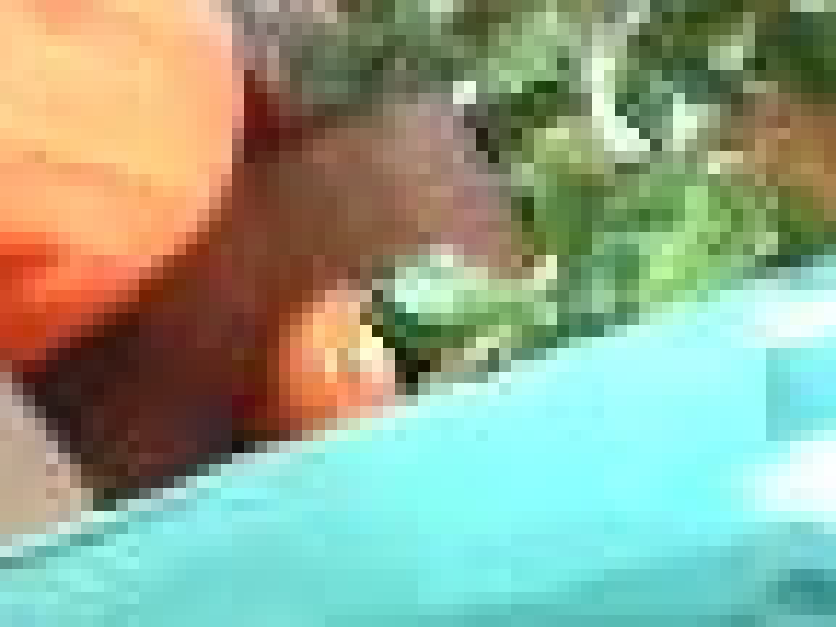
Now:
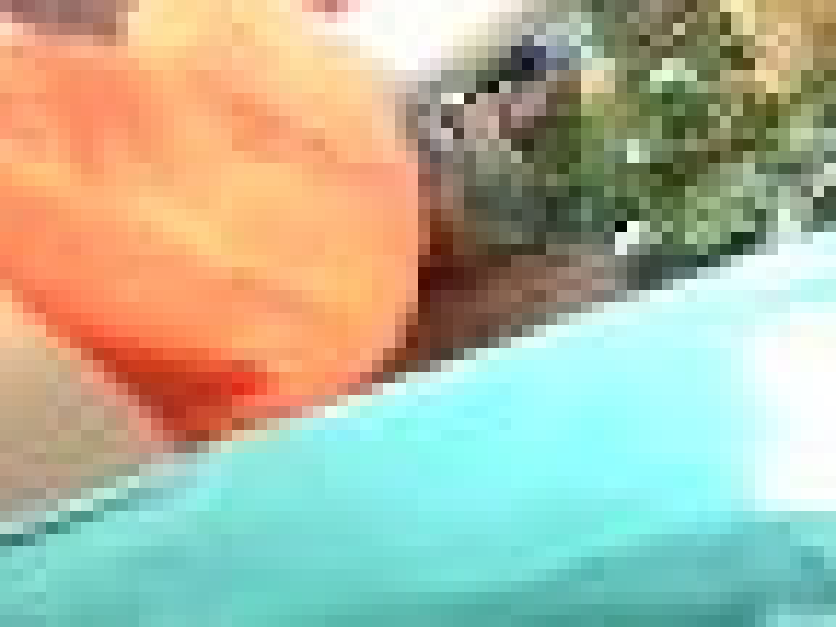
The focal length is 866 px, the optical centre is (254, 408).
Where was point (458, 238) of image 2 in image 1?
[280, 101]
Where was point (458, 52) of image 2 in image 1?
out of view
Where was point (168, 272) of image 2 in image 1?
out of view
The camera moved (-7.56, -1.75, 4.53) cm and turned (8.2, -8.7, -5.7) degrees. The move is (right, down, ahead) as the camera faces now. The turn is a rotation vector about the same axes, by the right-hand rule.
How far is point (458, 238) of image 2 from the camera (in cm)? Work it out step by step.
Same point in image 1: (280, 101)
Lens distortion: too large to triangulate
Depth ≈ 304.1 cm
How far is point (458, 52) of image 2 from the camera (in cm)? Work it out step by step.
Same point in image 1: out of view, so can't triangulate
Depth ≈ 291.1 cm
